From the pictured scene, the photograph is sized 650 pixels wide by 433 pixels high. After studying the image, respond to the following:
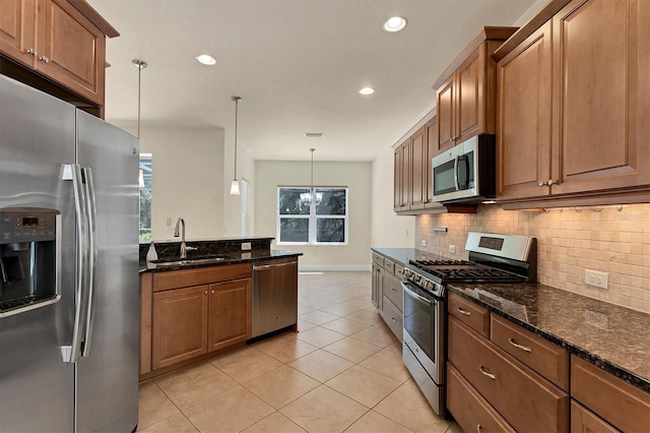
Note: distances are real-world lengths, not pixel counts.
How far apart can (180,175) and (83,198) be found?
3757 millimetres

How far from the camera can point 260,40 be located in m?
2.39

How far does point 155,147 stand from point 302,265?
13.4 ft

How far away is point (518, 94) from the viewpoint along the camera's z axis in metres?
1.75

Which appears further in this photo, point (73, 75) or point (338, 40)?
point (338, 40)

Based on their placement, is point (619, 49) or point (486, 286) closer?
point (619, 49)

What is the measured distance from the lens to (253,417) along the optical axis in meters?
2.01

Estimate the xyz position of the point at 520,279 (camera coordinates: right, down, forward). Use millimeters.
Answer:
(1312, 419, 1997)

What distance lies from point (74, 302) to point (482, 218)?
2.91 metres

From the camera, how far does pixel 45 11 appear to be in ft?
4.64

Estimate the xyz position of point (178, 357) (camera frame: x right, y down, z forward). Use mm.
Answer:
(-1251, 1200, 2537)

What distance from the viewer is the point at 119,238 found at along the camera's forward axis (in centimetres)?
166

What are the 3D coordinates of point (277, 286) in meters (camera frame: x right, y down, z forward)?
(-0.53, 0.78, 3.34)

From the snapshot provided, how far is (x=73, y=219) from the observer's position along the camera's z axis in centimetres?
132

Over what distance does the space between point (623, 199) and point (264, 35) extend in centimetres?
243

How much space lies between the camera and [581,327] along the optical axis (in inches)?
46.3

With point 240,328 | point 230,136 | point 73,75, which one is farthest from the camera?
point 230,136

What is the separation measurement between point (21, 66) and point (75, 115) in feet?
1.04

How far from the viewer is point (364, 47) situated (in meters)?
2.47

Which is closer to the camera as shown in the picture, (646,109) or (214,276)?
(646,109)

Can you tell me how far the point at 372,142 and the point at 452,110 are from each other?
130 inches

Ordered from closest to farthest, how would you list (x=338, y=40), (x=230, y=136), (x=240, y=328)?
(x=338, y=40) → (x=240, y=328) → (x=230, y=136)

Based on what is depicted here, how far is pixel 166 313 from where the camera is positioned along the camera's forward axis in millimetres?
2477
